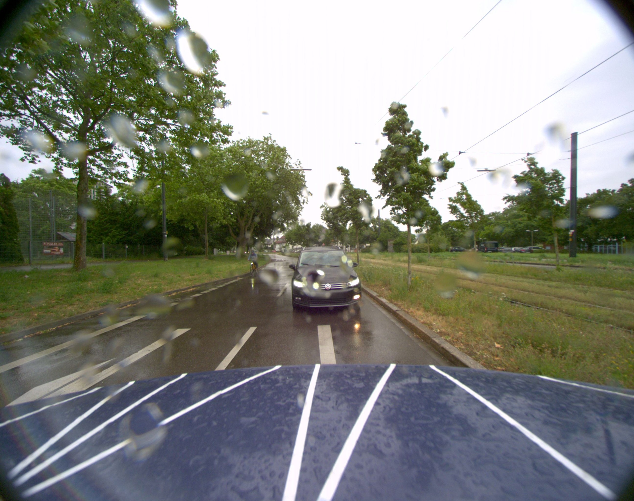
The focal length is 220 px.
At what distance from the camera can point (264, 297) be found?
8.14 m

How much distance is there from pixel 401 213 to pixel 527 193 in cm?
1014

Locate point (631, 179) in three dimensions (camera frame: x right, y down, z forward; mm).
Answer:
(37095, -8728, 26376)

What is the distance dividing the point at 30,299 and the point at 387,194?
11.1 meters

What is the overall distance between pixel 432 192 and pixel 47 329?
1031 cm

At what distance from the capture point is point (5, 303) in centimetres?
552

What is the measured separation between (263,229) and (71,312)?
3070 centimetres

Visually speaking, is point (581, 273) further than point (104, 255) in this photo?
No

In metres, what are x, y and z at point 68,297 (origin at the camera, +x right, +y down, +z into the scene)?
(-7.17, 1.29, 6.39)

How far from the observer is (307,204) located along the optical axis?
28.4 m

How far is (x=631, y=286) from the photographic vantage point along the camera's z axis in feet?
25.3

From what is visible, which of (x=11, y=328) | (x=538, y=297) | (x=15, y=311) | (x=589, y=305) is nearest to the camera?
(x=11, y=328)

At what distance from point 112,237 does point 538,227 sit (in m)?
31.7

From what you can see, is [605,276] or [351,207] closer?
[605,276]

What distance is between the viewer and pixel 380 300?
21.1 feet

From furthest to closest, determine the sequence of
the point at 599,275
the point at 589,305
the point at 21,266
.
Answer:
1. the point at 21,266
2. the point at 599,275
3. the point at 589,305

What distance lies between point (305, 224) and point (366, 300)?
4146cm

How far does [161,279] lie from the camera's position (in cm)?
1066

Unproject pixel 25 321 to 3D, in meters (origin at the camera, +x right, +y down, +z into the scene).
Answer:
(-6.64, 1.55, 5.05)

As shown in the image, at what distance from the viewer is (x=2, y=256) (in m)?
13.4

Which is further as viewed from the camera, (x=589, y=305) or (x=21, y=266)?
(x=21, y=266)

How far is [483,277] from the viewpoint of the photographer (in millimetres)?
11355

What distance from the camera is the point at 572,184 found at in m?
19.8
